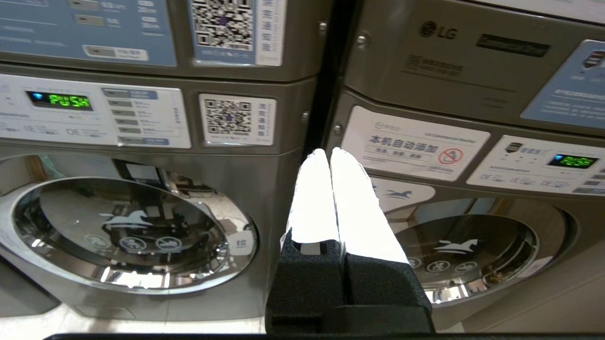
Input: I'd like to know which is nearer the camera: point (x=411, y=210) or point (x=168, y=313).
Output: point (x=411, y=210)
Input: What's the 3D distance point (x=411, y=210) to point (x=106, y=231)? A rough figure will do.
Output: 62 centimetres
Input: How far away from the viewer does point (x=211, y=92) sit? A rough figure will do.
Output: 39 centimetres
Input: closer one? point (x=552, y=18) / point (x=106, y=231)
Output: point (x=552, y=18)
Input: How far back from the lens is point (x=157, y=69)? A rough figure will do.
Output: 36 centimetres
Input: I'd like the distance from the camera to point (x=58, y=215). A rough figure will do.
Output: 60 centimetres
